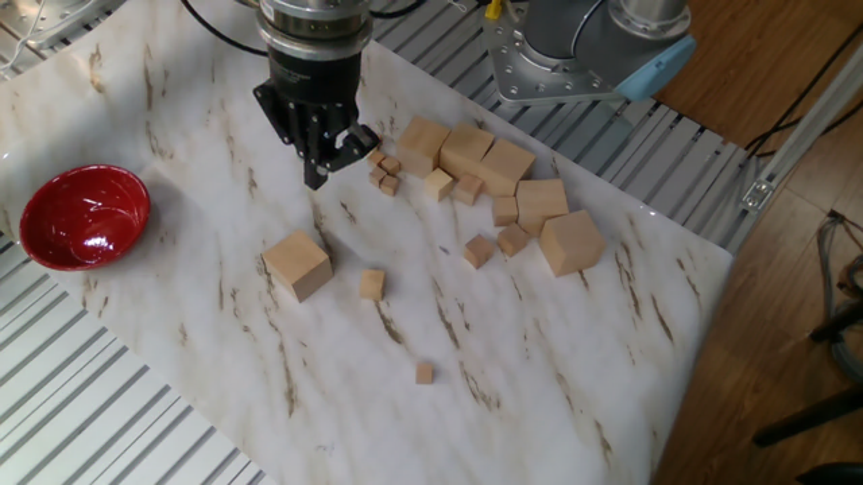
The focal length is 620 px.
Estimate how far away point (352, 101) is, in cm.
52.4
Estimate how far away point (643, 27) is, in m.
0.82
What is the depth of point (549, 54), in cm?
98.9
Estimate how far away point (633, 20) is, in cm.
82.6
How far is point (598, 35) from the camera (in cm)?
88.8
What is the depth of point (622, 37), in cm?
84.6
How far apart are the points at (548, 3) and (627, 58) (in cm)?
15.0
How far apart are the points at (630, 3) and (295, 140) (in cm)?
50.2
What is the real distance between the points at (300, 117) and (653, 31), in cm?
51.9
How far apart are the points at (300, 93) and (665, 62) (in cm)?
55.9
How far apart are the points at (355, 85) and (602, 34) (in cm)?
50.4
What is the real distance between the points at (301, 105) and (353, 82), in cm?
6.0
